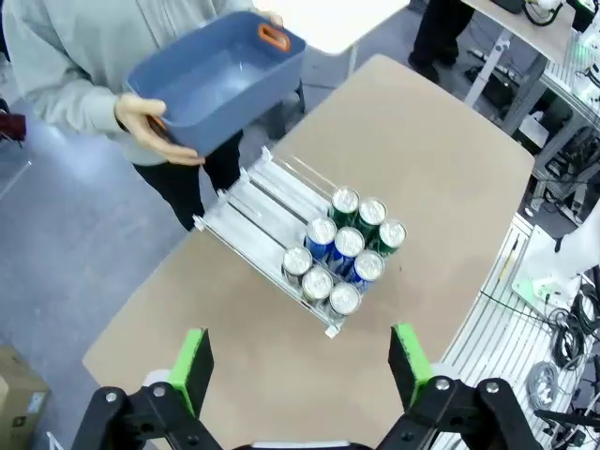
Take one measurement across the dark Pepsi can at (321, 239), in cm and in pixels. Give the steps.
Actual span ≈ 4.7 cm
Edges: (306, 236), (332, 241)
Apparent span = sqrt((332 - 306)^2 + (241 - 236)^2) = 26 px
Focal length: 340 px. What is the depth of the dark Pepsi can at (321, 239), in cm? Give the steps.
Depth = focal length * actual span / apparent span = 340 * 4.7 / 26 = 61.5 cm
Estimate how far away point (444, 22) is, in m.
1.704
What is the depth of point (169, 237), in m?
1.651
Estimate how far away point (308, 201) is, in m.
0.751
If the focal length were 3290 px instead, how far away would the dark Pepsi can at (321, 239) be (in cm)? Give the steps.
Depth = focal length * actual span / apparent span = 3290 * 4.7 / 26 = 594.7 cm
